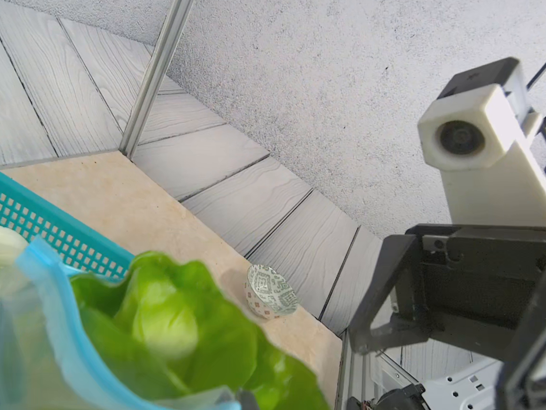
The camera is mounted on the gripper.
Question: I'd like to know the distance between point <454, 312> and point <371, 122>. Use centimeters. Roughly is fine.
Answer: ~52 centimeters

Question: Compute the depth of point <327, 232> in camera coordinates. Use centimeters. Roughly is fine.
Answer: ~76 centimeters

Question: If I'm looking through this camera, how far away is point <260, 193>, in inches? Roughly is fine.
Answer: ~30 inches

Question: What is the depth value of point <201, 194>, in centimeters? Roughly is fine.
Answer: ~79 centimeters

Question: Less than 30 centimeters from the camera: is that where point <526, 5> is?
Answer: No

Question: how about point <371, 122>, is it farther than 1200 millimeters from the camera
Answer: No

